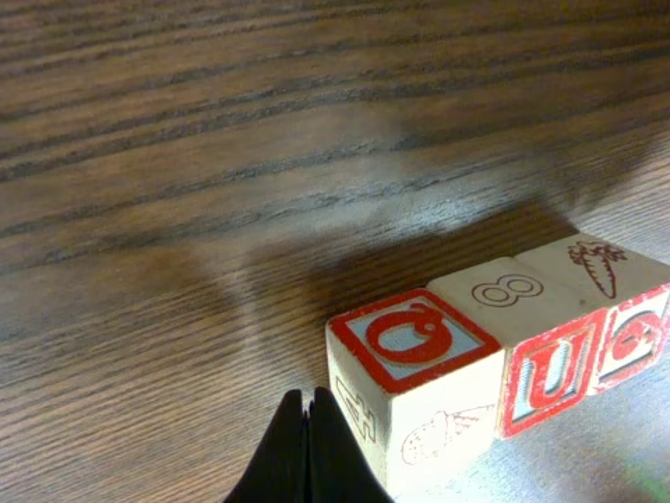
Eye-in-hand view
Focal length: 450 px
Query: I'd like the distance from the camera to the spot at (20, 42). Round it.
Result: 7 centimetres
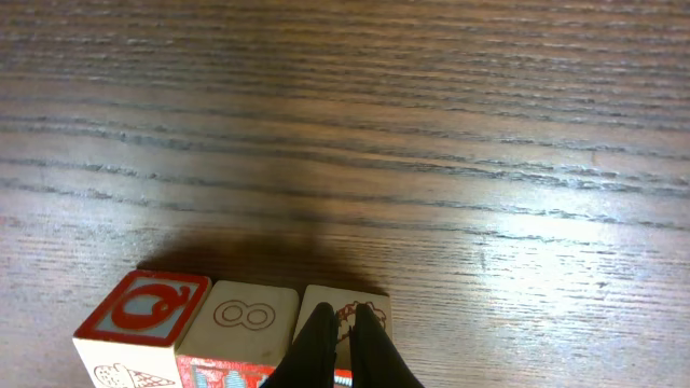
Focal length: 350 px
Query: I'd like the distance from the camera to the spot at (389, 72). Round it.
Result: 9 centimetres
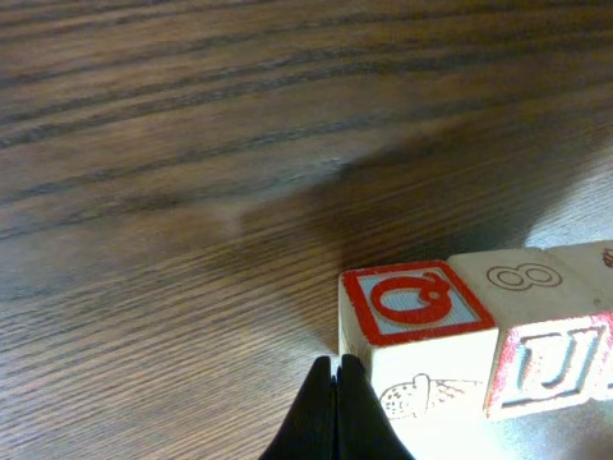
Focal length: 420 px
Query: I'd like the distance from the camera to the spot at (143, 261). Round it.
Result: 9 centimetres
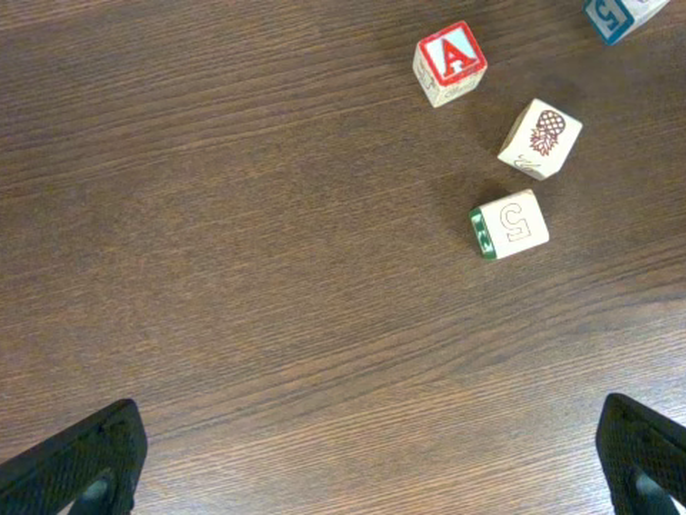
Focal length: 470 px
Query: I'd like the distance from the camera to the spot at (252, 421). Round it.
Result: 28 centimetres
